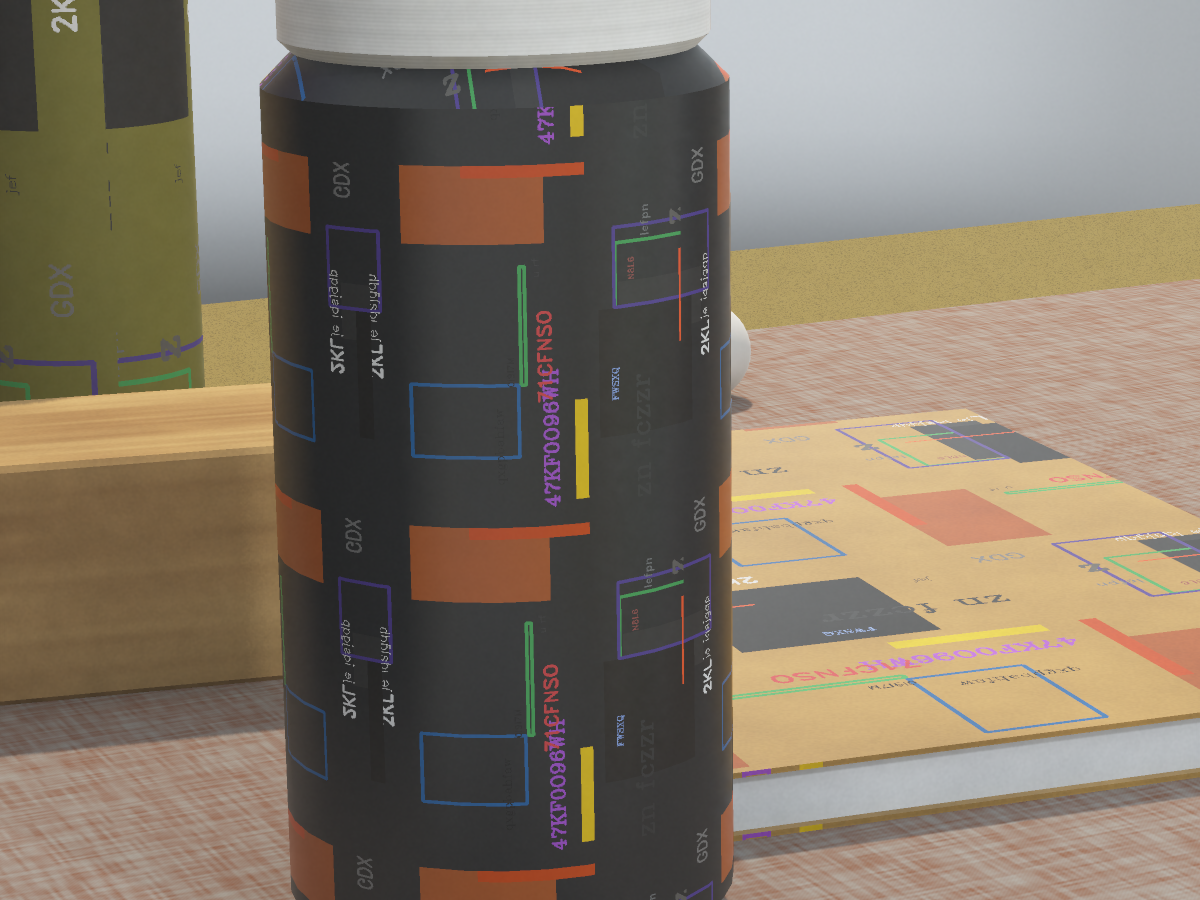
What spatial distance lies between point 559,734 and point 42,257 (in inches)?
10.87

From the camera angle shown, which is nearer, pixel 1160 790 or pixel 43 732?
pixel 1160 790

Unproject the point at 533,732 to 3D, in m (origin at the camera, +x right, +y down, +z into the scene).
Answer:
(-0.010, 0.041, 0.458)

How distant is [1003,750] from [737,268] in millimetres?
4992

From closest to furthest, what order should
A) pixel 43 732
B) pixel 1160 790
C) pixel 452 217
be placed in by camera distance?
pixel 452 217, pixel 1160 790, pixel 43 732

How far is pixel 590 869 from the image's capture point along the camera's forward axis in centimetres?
46.5

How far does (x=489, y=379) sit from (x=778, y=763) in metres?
0.116

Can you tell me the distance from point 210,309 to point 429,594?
481.1 cm

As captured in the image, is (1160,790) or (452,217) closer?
(452,217)

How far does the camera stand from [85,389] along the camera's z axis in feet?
2.301

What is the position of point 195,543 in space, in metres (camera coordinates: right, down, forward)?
(-0.078, 0.018, 0.609)

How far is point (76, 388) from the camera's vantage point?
0.701 metres

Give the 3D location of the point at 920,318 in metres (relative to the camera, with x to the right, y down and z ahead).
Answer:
(0.099, -0.041, 0.970)

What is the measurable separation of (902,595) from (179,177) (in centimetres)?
19.5

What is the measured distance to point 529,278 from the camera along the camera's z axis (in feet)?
1.452

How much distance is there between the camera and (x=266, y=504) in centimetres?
61.1

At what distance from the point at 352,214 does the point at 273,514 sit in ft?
0.572

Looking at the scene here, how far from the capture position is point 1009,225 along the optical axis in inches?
233.21

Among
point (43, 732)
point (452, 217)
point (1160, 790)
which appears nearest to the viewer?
point (452, 217)

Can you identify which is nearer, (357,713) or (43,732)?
(357,713)

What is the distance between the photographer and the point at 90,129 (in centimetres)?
68.9

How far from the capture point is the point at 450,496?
17.72 inches

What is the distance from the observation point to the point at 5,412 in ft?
2.107
